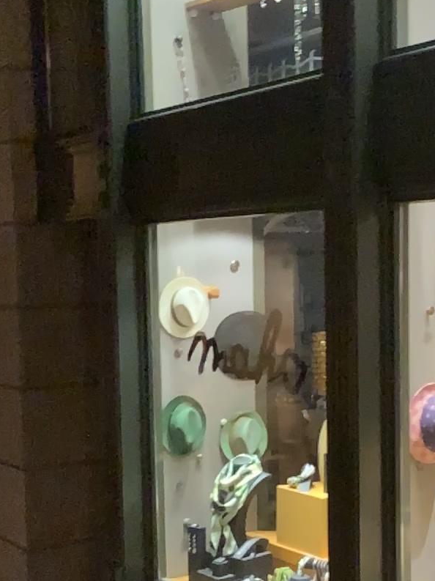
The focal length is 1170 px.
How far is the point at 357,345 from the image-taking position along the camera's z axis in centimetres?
422

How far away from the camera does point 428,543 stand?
4380 millimetres

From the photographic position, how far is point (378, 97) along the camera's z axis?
13.5 feet

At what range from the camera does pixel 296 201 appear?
4786 millimetres

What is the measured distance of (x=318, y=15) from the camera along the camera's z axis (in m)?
4.23

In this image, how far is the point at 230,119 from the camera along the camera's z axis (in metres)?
4.96

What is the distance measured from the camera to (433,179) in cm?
391
